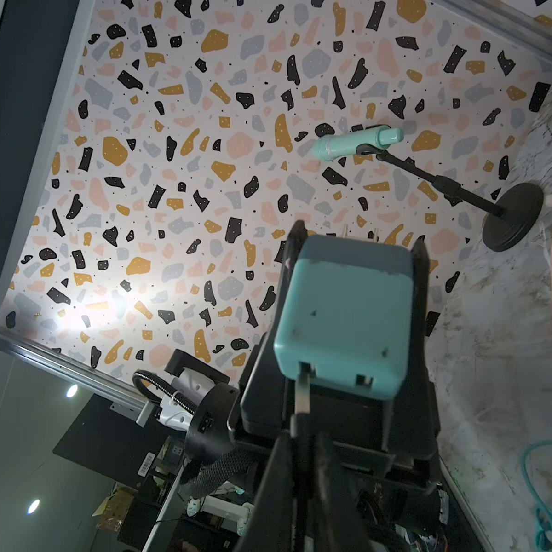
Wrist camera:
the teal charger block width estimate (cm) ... 3.9
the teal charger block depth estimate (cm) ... 9.5
